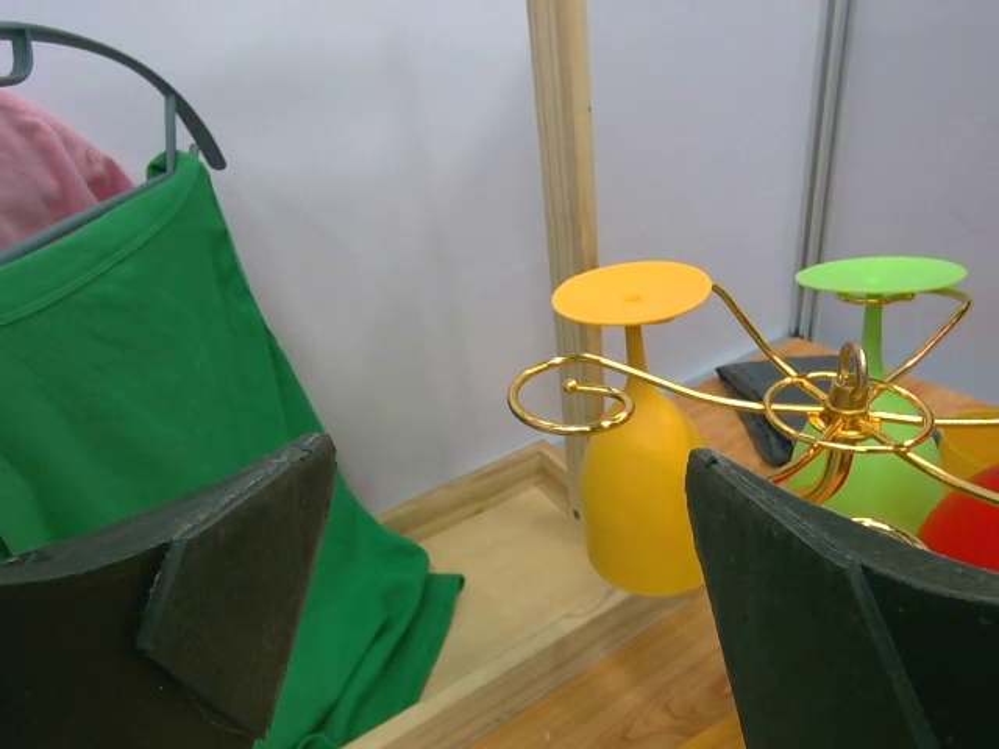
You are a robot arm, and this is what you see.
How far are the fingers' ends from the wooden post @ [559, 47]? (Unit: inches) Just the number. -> 13.7
